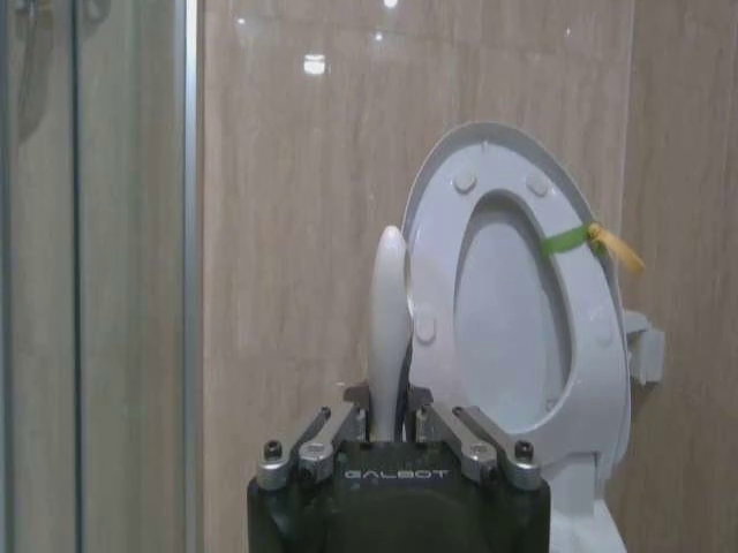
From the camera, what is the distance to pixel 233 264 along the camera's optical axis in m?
0.850

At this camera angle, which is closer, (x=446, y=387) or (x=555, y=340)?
(x=446, y=387)

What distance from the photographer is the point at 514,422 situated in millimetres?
634

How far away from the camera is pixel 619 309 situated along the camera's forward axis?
61.1 centimetres

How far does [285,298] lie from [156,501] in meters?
0.398

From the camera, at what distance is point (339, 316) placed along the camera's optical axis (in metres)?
0.877

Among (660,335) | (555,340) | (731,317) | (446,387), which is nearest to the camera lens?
(446,387)

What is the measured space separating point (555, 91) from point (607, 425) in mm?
663

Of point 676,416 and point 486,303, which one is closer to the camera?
point 486,303

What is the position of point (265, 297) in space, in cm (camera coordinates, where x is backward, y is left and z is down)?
(-85.6, 24.1, 3.2)

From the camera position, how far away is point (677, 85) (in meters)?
0.870

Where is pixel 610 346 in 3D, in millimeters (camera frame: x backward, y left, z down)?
(-596, -388, 81)

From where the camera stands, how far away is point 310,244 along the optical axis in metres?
0.873

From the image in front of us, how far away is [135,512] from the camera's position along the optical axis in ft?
2.276

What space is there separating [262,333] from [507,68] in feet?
2.548

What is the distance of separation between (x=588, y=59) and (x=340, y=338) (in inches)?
33.03

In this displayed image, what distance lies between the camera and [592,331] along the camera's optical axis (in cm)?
60.0

